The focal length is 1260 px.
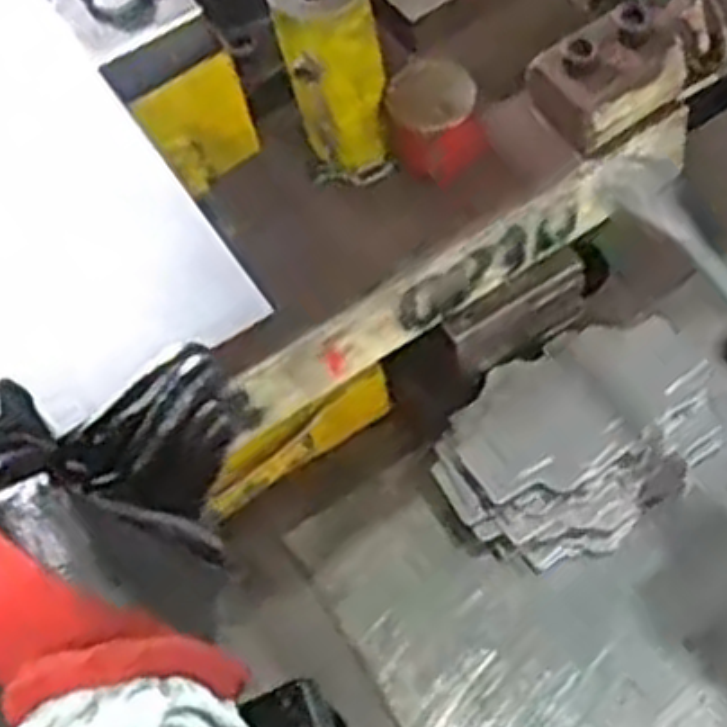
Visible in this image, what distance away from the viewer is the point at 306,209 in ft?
1.900

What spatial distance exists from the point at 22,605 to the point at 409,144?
0.277 meters

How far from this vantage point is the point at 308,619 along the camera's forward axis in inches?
24.20

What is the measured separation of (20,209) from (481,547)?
0.865ft

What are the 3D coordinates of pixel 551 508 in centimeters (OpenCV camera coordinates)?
(9.0, 6.9, 59.5)

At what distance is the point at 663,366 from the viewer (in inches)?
23.76

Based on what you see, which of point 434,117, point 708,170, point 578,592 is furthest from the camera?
point 708,170

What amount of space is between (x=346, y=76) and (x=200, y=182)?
89 mm

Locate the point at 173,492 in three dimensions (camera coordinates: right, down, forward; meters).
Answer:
(-0.061, 0.042, 0.425)

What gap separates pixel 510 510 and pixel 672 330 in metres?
0.122

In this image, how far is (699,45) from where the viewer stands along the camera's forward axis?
574mm

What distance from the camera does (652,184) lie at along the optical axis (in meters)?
0.500

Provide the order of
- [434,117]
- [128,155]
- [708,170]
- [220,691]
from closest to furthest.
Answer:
[220,691]
[128,155]
[434,117]
[708,170]

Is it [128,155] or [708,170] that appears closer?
[128,155]

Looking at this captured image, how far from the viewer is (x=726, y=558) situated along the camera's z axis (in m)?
0.600

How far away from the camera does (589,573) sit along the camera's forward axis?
60.3cm

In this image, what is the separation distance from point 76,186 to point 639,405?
0.906 ft

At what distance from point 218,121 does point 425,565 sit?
23.0 cm

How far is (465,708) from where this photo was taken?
1.906ft

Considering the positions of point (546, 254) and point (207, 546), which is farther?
point (546, 254)

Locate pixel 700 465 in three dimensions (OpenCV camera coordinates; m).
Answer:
(0.169, 0.051, 0.616)

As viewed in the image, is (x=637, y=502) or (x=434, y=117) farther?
(x=637, y=502)

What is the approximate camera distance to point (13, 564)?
0.376 m
